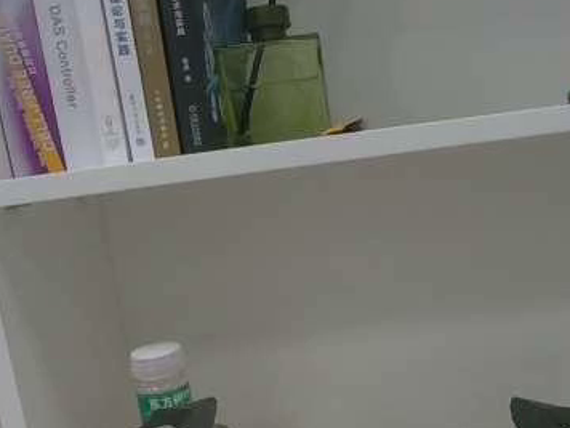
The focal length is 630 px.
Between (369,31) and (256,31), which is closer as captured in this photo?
(256,31)

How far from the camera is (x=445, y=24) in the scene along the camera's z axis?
2.139 ft

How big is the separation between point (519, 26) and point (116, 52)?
0.405 m

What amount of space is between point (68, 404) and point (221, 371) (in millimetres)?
200

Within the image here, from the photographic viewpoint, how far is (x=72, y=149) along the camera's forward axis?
0.502m

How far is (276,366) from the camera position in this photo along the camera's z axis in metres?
0.695

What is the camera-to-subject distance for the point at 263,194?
68.1 centimetres

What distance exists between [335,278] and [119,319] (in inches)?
9.35

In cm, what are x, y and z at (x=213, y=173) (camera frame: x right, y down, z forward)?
(-4.8, -2.6, 43.9)

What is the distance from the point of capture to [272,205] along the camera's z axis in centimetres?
68.1

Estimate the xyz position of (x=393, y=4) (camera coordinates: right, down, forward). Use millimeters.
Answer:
(111, -213, 654)

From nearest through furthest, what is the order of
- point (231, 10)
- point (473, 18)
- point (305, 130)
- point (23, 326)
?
point (23, 326) → point (305, 130) → point (231, 10) → point (473, 18)

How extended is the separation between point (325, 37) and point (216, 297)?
0.297 m

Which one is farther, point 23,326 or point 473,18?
point 473,18

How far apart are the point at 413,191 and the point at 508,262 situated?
130mm

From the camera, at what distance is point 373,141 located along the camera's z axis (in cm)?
43.0

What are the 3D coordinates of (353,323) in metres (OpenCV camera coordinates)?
(0.075, 0.121, 0.686)

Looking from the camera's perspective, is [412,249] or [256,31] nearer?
[256,31]

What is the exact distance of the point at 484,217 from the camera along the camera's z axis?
26.24 inches

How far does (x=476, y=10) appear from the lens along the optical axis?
649mm

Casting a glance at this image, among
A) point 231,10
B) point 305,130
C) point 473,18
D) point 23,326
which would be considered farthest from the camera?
point 473,18

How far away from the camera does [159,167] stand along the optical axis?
44.1 cm

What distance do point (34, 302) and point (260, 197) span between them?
0.847ft
